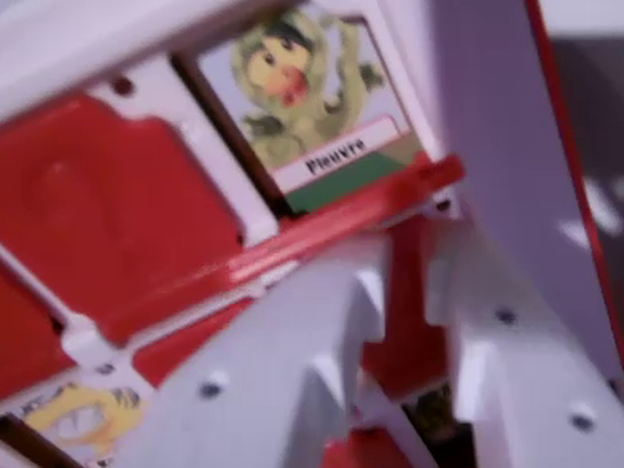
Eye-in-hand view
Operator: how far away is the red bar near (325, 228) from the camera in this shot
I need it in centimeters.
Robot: 8.5 cm
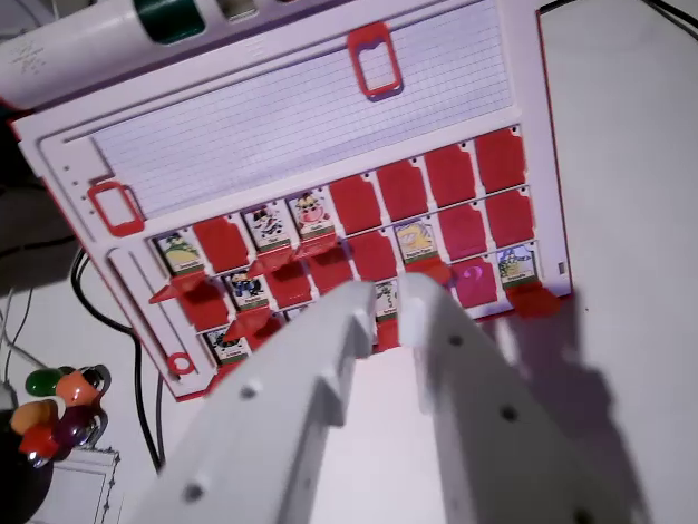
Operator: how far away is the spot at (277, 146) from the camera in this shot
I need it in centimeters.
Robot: 23.4 cm
